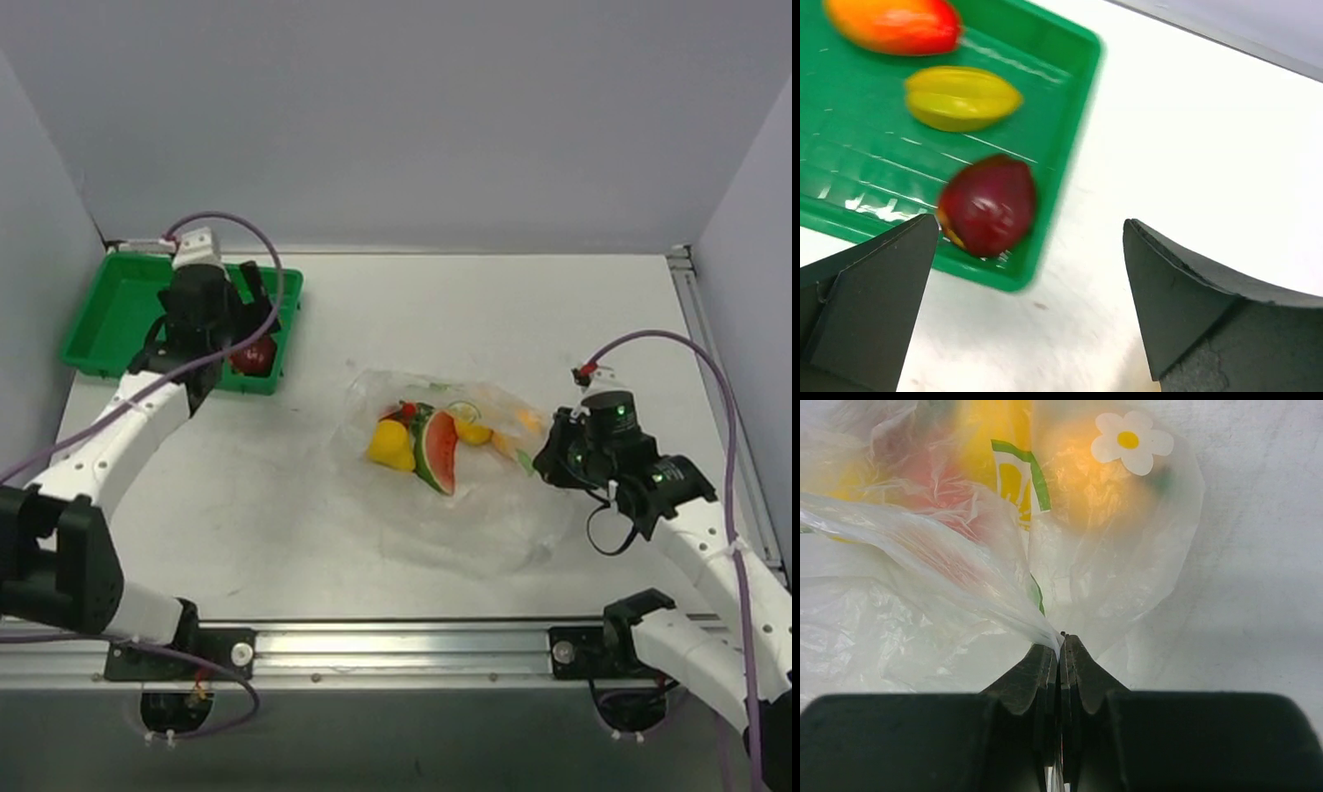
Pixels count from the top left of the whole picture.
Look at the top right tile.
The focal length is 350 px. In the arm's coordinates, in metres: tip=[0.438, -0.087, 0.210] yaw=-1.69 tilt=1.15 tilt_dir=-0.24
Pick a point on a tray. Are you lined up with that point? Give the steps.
Tray: pixel (813, 155)
Where the gripper would land if lowered vertically: (992, 245)
Gap right in the image: about -0.154 m
Gap up in the image: about 0.076 m
Image right, in the arm's axes = (cos(yaw), sin(yaw)) = (cos(-1.69), sin(-1.69)) = (-0.119, -0.993)
Image up, in the arm's axes = (-sin(yaw), cos(yaw)) = (0.993, -0.119)
Move = gap right * image right + gap up * image up = -0.154 * (-0.119, -0.993) + 0.076 * (0.993, -0.119) = (0.094, 0.144) m
Target = tip + move = (0.438, -0.087) + (0.094, 0.144) = (0.532, 0.057) m
Length of the move = sqrt(0.094^2 + 0.144^2) = 0.172 m
Lined up (within 0.02 m)? 0.172 >= 0.02, so no
